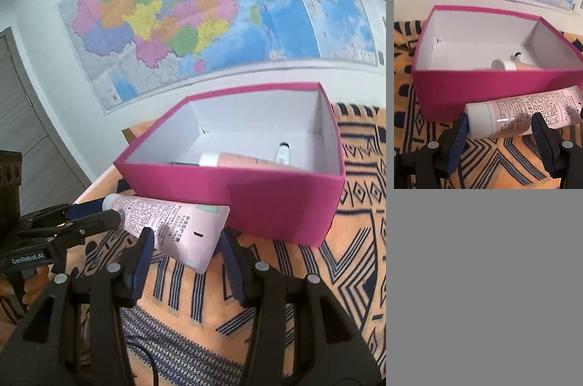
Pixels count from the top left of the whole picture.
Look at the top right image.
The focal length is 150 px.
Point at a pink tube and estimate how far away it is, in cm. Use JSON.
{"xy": [524, 112], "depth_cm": 13.1}
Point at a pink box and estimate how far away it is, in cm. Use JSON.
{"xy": [500, 86], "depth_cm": 18.9}
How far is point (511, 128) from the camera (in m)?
0.124
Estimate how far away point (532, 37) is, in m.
0.437
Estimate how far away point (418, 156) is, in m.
0.065
